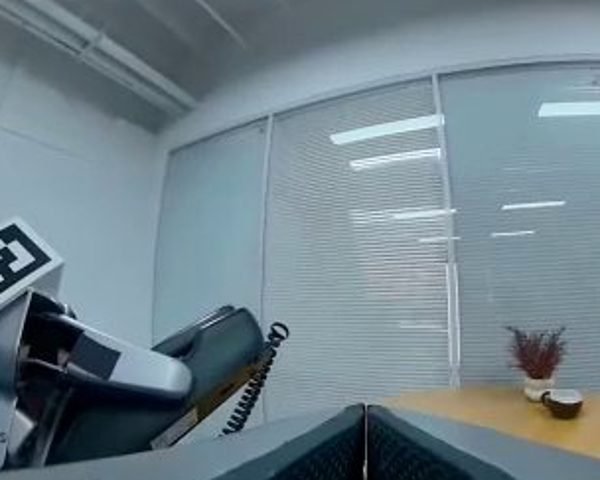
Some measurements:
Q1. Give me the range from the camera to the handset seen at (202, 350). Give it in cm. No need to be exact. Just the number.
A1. 22

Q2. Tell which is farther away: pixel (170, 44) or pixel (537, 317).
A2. pixel (170, 44)

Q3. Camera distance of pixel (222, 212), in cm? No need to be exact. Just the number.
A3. 201

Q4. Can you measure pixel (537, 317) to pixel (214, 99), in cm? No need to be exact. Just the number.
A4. 259

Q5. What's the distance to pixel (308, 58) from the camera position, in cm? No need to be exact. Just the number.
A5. 190

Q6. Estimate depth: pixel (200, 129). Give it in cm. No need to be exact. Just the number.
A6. 231

